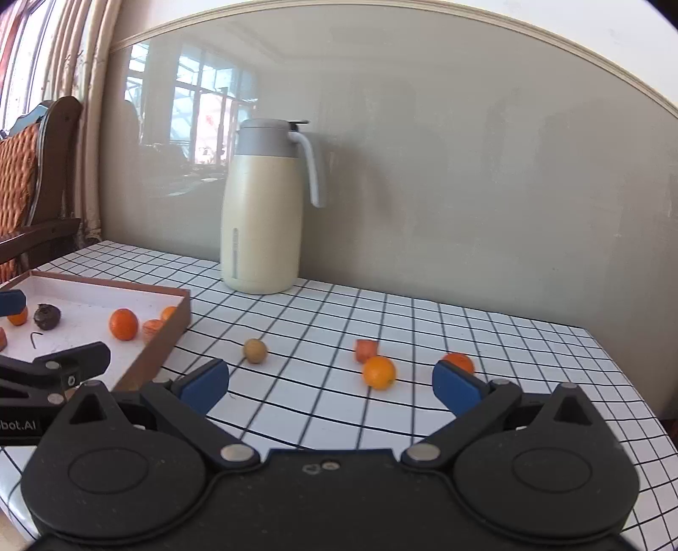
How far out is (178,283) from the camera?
1.653 ft

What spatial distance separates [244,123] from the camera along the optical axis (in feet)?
1.40

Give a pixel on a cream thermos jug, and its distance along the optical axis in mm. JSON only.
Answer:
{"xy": [265, 208], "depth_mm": 453}

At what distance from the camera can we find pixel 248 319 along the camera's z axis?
0.43m

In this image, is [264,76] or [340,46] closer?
[340,46]

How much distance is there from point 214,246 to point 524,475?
0.69m

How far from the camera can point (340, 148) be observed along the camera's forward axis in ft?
1.74

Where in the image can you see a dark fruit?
(47,317)

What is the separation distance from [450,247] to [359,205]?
182mm

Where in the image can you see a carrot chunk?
(153, 327)

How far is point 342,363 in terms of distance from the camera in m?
0.36

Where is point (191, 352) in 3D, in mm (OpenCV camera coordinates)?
(-163, 75, 339)

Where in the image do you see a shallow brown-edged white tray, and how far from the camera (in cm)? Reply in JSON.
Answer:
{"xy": [174, 322], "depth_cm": 33.5}

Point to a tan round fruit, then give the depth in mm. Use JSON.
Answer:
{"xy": [255, 351], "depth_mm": 331}

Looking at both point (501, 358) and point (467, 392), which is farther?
point (501, 358)

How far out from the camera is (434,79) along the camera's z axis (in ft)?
1.47

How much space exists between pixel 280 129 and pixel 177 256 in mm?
368

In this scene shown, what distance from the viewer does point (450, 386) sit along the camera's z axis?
115mm

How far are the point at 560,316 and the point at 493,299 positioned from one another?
0.556ft

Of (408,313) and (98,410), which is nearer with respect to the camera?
(98,410)

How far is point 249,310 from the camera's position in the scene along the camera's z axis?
45.5cm

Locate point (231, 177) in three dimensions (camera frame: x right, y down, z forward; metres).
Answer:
(-0.156, -0.172, 0.456)
